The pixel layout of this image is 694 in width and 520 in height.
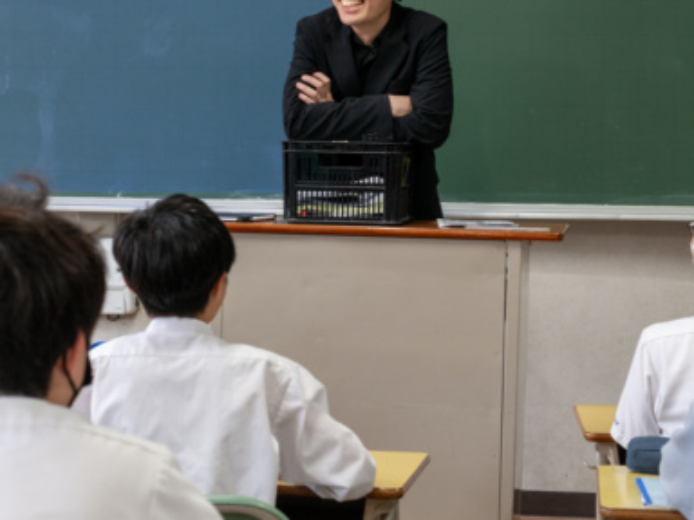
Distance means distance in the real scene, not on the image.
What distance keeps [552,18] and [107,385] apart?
96.7 inches

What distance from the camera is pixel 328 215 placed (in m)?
3.37

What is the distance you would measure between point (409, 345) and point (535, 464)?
159 centimetres

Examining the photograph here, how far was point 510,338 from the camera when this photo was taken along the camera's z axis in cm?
317

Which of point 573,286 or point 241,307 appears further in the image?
point 573,286

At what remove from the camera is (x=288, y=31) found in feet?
14.3

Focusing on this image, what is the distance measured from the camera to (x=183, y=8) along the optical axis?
4.38 meters

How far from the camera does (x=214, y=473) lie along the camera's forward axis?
2.30 metres

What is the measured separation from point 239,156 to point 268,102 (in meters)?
0.21

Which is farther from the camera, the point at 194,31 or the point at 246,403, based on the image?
the point at 194,31

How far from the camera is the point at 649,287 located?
4.49 meters

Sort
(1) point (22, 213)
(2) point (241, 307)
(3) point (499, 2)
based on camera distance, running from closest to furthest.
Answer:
1. (1) point (22, 213)
2. (2) point (241, 307)
3. (3) point (499, 2)

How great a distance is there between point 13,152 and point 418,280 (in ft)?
6.13

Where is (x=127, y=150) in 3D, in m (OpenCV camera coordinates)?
(-0.75, -0.37, 4.42)

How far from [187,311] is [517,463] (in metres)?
1.17

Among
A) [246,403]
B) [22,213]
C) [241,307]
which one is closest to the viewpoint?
[22,213]

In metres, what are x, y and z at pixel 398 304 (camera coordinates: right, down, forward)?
(0.13, 0.11, 3.22)

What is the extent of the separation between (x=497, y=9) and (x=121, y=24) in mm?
1275

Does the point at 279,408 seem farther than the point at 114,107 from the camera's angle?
No

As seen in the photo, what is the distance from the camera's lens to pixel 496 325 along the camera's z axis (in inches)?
125

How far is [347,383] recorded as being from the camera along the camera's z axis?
128 inches

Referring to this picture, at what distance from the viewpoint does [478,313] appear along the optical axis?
3191mm

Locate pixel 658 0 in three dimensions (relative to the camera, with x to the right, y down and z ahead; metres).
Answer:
(1.02, -0.85, 4.23)
